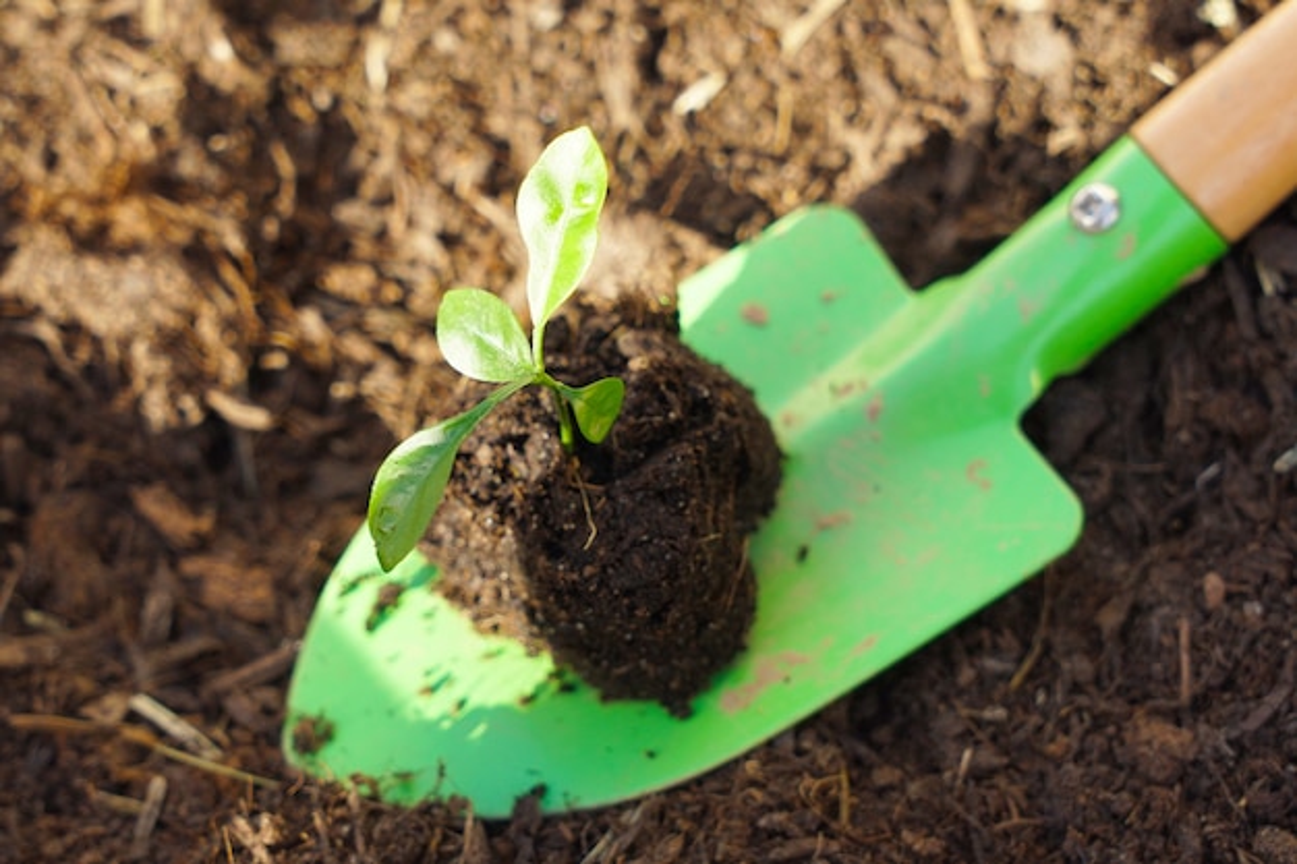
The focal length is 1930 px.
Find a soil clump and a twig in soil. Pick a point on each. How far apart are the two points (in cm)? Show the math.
Soil clump: at (616, 512), depth: about 24.0 cm
Twig in soil: at (1034, 639), depth: about 26.4 cm
Gap in the image plane: about 6.0 cm
Depth gap = 26.4 - 24.0 = 2.4 cm
Distance = sqrt(gap in the image plane^2 + depth gap^2) = sqrt(6.0^2 + 2.4^2) = 6.5 cm
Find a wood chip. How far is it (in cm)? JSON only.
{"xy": [175, 726], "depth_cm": 27.4}
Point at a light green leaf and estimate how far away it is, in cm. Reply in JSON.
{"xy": [560, 222], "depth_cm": 21.9}
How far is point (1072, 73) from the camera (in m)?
0.294
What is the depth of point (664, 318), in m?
0.254
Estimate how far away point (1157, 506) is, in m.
0.270
